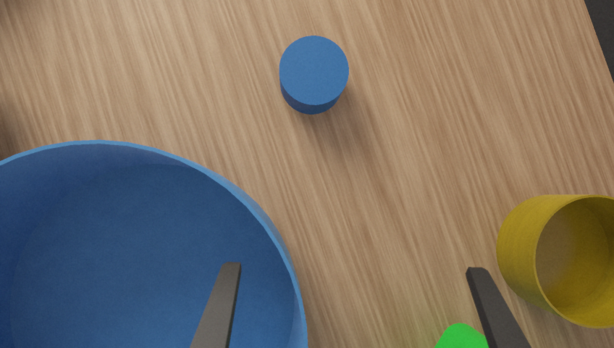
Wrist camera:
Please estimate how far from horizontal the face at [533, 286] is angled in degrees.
90
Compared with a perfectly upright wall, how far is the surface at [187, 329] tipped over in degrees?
90
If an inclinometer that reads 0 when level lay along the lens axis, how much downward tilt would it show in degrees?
86
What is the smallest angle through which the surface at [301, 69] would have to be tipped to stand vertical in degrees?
90
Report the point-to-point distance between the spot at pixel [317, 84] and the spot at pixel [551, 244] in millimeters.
179
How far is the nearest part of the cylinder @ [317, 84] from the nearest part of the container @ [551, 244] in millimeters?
131
